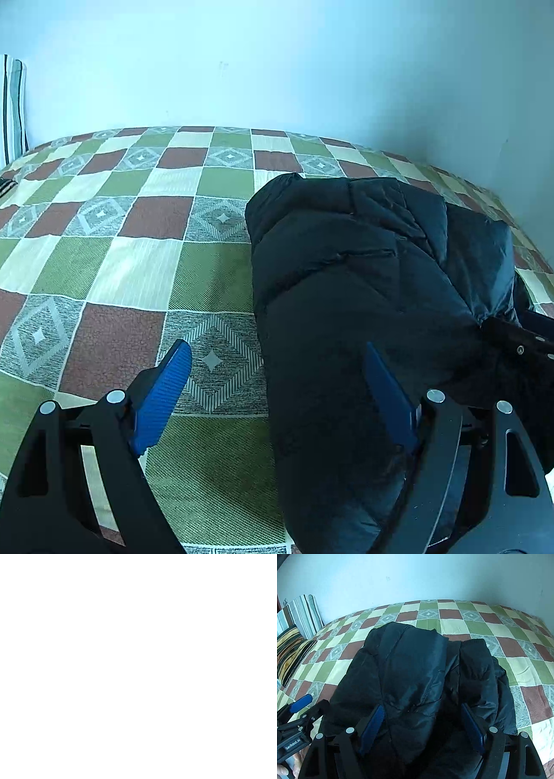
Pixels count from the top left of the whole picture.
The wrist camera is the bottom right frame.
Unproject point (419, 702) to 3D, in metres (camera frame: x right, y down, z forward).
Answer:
(0.004, 0.041, 0.130)

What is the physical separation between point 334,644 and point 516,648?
77.9 cm

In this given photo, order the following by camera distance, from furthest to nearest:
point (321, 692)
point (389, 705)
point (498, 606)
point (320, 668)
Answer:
point (498, 606) > point (320, 668) > point (321, 692) > point (389, 705)

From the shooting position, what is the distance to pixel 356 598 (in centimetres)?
68.6

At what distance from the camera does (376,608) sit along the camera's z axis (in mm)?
689

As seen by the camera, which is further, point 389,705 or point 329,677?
point 329,677

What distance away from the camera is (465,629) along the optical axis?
0.386 metres

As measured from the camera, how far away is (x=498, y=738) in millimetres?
51

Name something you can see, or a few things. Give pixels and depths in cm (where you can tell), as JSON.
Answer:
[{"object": "jacket", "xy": [412, 669]}, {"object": "pale wall", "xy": [420, 574], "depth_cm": 54.2}]

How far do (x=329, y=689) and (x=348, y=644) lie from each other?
9.06 inches

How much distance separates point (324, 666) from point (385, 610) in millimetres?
442

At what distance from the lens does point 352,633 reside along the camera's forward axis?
51.2 centimetres

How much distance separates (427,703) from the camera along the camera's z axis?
13.1cm

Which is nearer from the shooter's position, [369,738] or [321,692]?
[369,738]

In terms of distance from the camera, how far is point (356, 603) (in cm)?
71.3

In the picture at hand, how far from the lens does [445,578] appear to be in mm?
538

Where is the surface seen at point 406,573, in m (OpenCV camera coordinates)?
(-0.065, -0.560, 0.548)

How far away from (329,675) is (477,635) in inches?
21.32
